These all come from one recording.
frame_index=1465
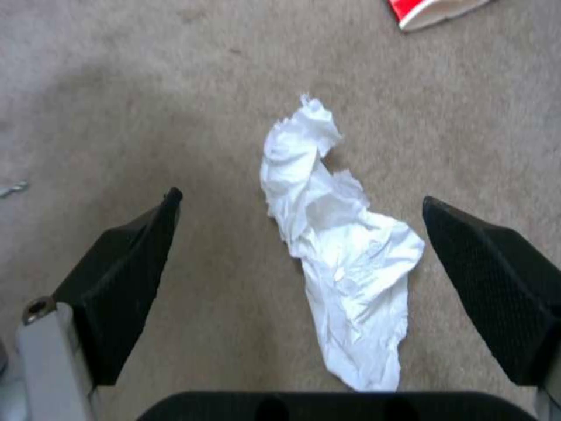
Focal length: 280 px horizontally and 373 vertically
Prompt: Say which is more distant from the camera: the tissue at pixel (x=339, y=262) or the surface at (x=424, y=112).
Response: The surface at (x=424, y=112).

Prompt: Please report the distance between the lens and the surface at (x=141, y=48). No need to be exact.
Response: 30 cm.

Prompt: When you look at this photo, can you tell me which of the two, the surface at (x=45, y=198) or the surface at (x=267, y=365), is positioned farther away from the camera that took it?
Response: The surface at (x=45, y=198).

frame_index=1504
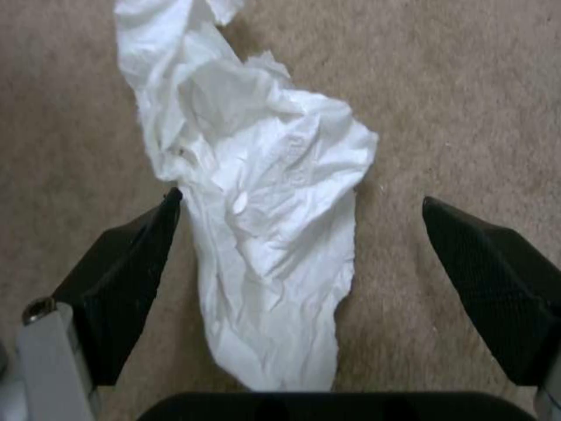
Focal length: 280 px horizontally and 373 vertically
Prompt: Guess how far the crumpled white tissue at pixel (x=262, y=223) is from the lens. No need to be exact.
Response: 12 cm.

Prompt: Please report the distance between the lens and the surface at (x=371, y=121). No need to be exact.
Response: 16 cm.

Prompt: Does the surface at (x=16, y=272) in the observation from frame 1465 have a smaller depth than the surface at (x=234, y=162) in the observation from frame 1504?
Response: No.

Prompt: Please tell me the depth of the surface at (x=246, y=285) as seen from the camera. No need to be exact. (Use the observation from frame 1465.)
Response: 20 cm.

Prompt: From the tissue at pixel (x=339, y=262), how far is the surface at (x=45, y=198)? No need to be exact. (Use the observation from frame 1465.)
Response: 23 cm.

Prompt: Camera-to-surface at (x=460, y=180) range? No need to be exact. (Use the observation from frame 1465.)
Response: 22 cm.

